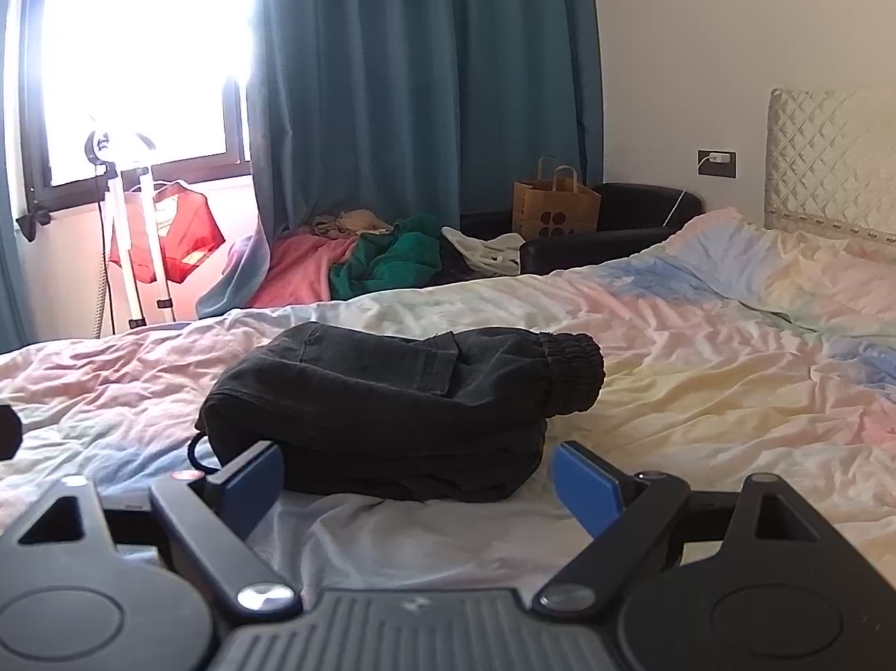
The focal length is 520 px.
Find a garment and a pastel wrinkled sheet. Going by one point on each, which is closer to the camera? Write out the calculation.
Garment: pixel (446, 415), depth ≈ 38.1 cm
Pastel wrinkled sheet: pixel (800, 358), depth ≈ 56.6 cm
Comparison: 38.1 < 56.6
Closer to the camera: garment
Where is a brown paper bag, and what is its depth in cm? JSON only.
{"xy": [558, 205], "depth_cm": 178.2}
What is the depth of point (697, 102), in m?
1.479
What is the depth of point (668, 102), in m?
1.617
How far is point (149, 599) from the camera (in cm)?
5.1
